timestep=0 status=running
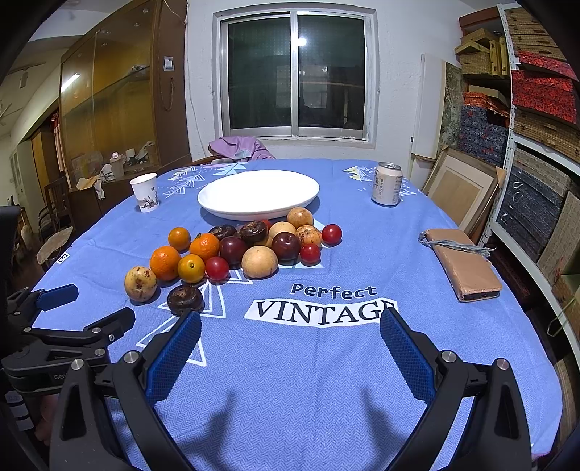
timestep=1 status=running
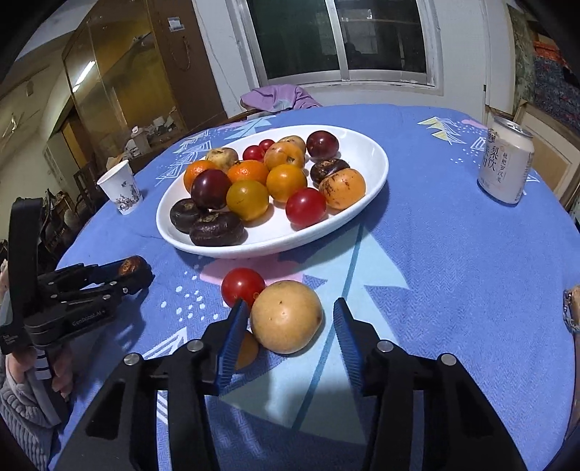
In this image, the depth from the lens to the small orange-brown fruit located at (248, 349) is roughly 0.114 m.
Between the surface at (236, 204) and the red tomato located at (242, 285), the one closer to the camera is the red tomato located at (242, 285).
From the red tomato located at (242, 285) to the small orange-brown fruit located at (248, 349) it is 0.041 m.
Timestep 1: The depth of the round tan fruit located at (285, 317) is 0.113 m.
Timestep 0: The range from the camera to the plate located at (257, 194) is 0.503 m.
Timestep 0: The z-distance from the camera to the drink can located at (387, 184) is 0.435 m.
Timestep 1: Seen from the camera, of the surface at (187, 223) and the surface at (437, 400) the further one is the surface at (187, 223).
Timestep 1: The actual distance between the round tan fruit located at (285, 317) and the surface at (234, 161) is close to 0.232 m.
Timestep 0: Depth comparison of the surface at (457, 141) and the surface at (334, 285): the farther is the surface at (457, 141).
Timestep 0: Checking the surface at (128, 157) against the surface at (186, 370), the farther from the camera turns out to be the surface at (128, 157).
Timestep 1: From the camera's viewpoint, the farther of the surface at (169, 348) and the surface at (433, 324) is the surface at (169, 348).
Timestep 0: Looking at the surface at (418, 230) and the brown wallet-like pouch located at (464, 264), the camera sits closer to the brown wallet-like pouch located at (464, 264).
